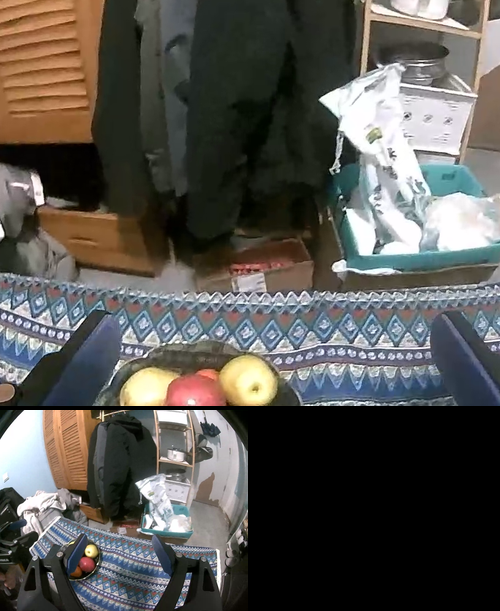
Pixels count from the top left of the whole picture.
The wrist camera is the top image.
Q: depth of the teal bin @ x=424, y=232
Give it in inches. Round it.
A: 26 in
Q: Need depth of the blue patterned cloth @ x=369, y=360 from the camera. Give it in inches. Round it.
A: 17 in
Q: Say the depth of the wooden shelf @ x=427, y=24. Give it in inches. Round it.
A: 27 in
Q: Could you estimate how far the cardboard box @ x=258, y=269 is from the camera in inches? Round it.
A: 36 in
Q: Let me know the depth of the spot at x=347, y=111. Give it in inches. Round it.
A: 23 in
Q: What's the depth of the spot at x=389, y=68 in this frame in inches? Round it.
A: 25 in
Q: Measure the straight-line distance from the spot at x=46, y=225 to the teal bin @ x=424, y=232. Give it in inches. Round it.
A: 37 in
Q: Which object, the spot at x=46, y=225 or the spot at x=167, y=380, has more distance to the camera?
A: the spot at x=46, y=225
